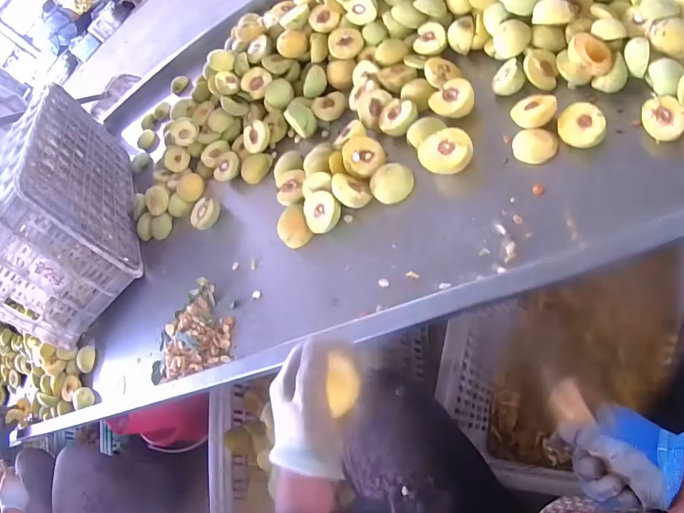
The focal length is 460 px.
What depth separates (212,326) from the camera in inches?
27.25

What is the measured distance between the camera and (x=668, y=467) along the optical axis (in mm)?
255

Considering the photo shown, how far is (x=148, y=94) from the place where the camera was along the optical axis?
4.379 ft

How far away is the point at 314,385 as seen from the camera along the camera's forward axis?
0.37 meters

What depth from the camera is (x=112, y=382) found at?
81.6 centimetres

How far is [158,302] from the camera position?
0.82 metres

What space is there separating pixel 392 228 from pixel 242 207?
0.31 meters

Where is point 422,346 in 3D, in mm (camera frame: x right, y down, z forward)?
(162, 182, 902)

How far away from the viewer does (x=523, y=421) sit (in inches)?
27.81

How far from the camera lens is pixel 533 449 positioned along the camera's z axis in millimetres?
672

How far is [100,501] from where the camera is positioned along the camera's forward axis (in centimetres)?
77.3

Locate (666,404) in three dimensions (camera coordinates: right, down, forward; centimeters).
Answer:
(29.3, 13.1, 32.2)

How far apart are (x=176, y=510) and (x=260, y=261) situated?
0.62 metres

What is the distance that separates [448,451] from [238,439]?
19.85 inches

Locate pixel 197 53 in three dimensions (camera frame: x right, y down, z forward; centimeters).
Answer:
(-46.9, -63.9, 128.4)

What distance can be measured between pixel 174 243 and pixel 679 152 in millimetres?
871

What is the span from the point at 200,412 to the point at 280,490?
684 millimetres
